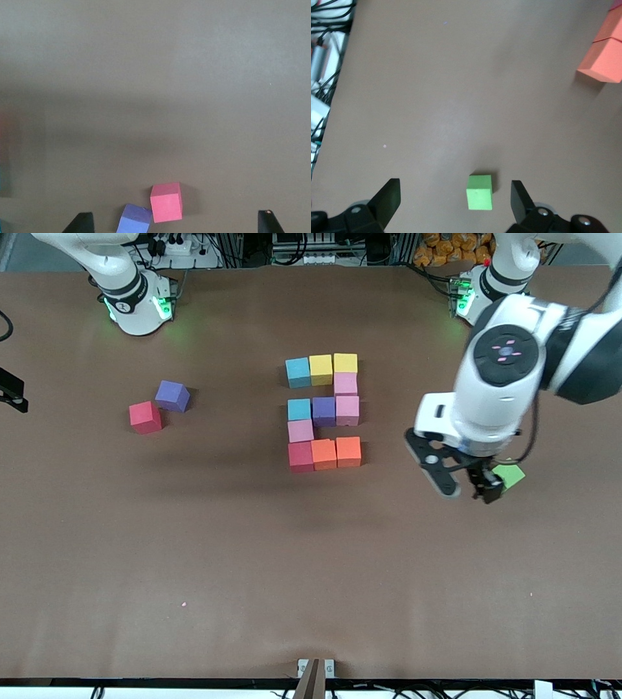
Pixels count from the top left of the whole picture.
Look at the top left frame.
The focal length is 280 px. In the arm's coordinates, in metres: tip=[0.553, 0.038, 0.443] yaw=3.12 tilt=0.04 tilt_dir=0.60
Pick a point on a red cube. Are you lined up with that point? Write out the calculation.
Red cube: pixel (167, 201)
Where the gripper would land: (194, 112)
Error right in the image ≈ -0.056 m
Error up in the image ≈ -0.178 m
Image right, in the arm's axes = (cos(yaw), sin(yaw)) = (cos(3.12), sin(3.12)) = (-1.000, 0.022)
Image up, in the arm's axes = (-sin(yaw), cos(yaw)) = (-0.022, -1.000)
Move = error right × image right + error up × image up = -0.056 × (-1.000, 0.022) + (-0.178) × (-0.022, -1.000) = (0.060, 0.177) m
Target = tip + move = (0.553, 0.038) + (0.060, 0.177) = (0.613, 0.215) m
Length of the move = √(0.060² + 0.177²) = 0.187 m
Lined up (within 0.02 m)? 0.187 ≥ 0.02, so no
